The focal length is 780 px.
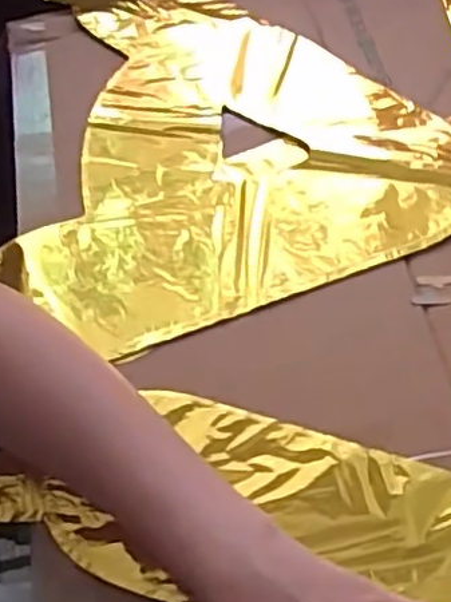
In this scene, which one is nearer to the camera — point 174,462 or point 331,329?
point 174,462

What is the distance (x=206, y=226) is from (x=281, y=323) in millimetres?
92

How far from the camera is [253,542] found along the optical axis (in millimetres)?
369

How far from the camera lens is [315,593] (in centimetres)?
37.6

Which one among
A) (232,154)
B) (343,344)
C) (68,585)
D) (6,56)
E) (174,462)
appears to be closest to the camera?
(174,462)

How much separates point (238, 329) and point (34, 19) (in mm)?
350

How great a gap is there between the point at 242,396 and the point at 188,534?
0.388 ft

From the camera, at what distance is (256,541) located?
1.216ft

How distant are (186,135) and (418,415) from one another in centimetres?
26.1

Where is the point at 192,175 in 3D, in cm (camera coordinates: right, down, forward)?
(-2.4, -8.9, 55.5)

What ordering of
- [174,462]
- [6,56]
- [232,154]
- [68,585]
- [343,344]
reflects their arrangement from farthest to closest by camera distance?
1. [6,56]
2. [232,154]
3. [343,344]
4. [68,585]
5. [174,462]

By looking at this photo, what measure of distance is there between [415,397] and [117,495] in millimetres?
187

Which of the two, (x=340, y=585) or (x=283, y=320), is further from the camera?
(x=283, y=320)

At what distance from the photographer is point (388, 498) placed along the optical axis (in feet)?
1.427

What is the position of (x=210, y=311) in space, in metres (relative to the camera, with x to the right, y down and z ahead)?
(-0.009, 0.006, 0.497)

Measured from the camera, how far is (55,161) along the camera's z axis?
0.563m

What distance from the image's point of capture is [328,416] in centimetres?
45.9

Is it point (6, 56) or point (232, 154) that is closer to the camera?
point (232, 154)

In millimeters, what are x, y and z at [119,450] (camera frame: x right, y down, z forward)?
(-49, 70, 378)

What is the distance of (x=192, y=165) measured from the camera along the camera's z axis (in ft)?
1.833

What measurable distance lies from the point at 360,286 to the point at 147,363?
0.477 ft

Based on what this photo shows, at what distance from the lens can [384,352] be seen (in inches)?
19.12

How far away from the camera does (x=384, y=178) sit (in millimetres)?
554
